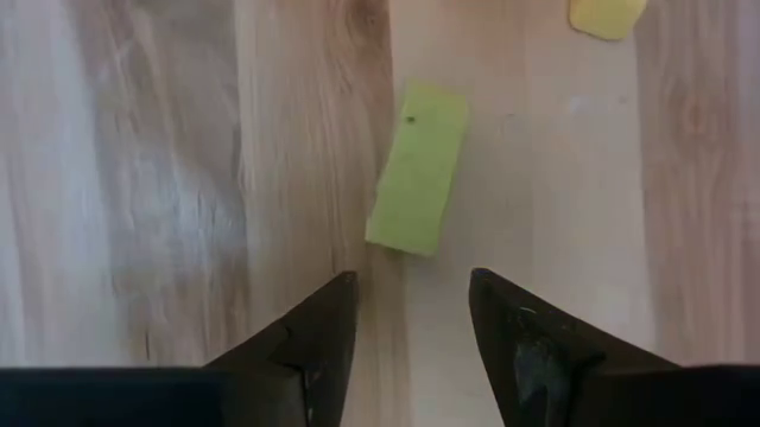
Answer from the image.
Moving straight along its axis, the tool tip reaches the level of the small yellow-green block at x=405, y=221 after 0.4 inches.
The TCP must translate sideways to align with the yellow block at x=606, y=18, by 2.5 inches to the right.
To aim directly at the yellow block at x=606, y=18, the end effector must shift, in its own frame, up.
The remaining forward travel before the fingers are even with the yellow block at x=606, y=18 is 1.7 inches.
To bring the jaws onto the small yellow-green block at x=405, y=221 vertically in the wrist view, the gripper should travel 0.6 inches up.
